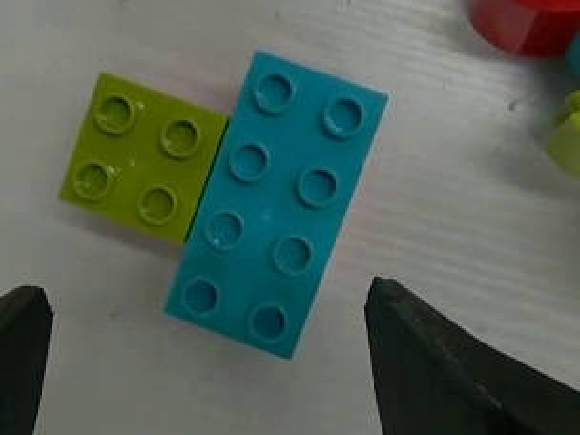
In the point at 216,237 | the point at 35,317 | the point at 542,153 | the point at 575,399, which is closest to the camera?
the point at 575,399

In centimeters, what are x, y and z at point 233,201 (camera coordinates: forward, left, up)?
(16.8, 1.3, 0.4)

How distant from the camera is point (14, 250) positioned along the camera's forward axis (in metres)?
0.21

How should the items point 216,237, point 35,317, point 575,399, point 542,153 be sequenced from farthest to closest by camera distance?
point 542,153, point 216,237, point 35,317, point 575,399

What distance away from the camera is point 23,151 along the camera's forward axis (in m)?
0.21

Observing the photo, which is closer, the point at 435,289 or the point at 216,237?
the point at 216,237

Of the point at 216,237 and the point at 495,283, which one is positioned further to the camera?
the point at 495,283

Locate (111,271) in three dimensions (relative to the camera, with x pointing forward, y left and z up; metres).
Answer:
(0.210, 0.050, -0.015)

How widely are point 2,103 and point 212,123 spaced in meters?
0.08

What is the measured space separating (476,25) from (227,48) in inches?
2.58

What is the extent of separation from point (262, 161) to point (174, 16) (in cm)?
6.2

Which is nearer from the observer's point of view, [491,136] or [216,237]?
[216,237]

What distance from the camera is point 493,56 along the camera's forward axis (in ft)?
0.66

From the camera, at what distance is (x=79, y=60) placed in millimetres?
206

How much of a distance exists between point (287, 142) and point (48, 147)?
0.258 feet

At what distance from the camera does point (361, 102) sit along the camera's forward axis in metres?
0.16

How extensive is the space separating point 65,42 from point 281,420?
121 mm

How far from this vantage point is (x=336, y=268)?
8.17 inches

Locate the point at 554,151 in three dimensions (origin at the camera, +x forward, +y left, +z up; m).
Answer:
(0.191, -0.065, 0.016)

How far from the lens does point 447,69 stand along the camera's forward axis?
0.20 m

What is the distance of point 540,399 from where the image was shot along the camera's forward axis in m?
0.09

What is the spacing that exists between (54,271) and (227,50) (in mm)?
79

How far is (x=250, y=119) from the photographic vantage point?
0.549ft
